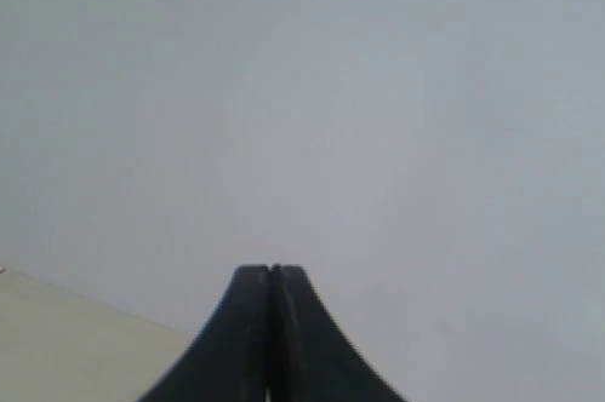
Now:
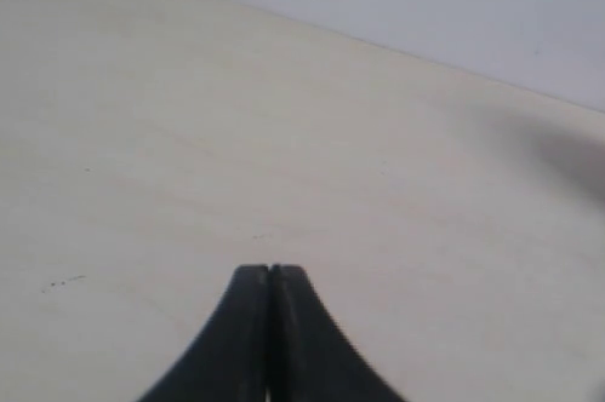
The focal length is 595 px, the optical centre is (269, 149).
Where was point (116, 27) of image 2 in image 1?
[83, 383]
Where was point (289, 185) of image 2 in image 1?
out of view
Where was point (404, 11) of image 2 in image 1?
hidden
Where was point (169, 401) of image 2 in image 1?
on the gripper
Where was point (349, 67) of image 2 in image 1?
out of view
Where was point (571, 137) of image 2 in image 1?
out of view
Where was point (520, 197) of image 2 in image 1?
out of view
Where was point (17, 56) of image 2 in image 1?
out of view
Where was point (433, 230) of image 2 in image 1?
out of view
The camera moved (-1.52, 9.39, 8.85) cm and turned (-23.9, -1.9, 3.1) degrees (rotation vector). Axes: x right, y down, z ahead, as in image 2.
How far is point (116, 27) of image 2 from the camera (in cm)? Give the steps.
In image 1: (83, 383)
Lens distortion: small
Corrected for the turn = (83, 383) rotated by (23.9, 1.9, -3.1) degrees = (122, 131)
Parallax in y = 131 − 27 = 104 px
Pixels from centre = 131 − 149 = -18 px
Depth = (focal length × move down − pixels from centre × move ahead) ÷ parallax = (595 × 9.39 − (-18) × 8.85) ÷ 104 = (5587.05 − (-159.3)) ÷ 104 = 5746.35 ÷ 104 = 55.3 cm
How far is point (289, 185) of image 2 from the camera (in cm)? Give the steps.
In image 1: out of view, so can't triangulate
Depth by eye ≈ 43.1 cm
